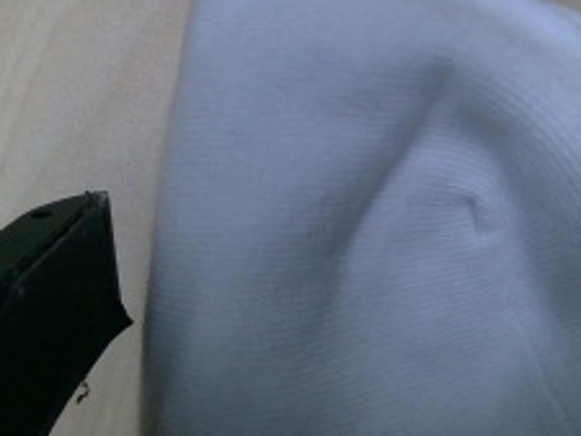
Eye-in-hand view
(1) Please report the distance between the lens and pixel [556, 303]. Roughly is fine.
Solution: Approx. 0.07 m.
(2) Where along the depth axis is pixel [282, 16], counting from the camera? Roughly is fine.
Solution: Approx. 0.07 m.
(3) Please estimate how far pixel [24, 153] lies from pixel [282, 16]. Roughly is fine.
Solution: Approx. 0.08 m.
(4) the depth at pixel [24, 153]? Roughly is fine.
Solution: Approx. 0.13 m.
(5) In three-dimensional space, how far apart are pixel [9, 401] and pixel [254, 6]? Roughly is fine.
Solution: Approx. 0.06 m.
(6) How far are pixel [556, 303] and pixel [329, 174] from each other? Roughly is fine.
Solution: Approx. 0.04 m.
